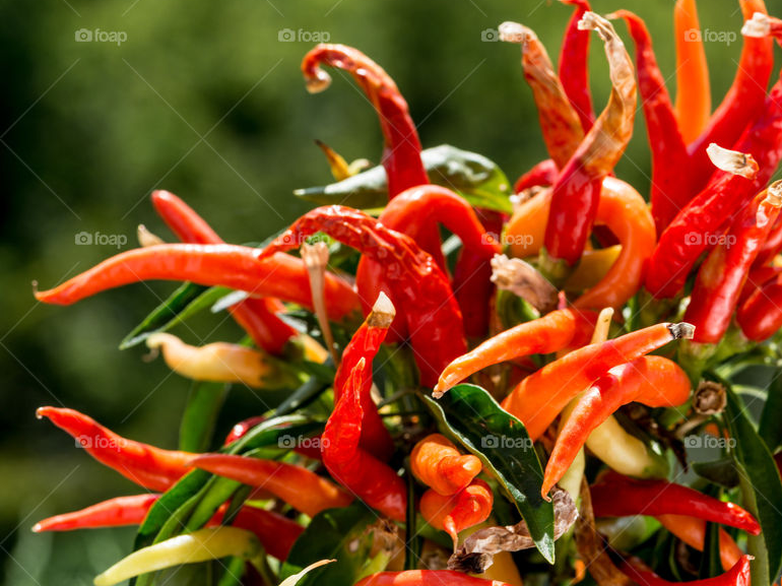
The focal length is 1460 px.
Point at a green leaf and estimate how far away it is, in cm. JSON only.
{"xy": [439, 170], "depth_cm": 28.1}
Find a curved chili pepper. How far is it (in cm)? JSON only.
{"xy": [207, 273], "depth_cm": 25.5}
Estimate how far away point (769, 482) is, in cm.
24.5
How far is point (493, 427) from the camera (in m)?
0.23
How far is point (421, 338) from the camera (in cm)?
24.8
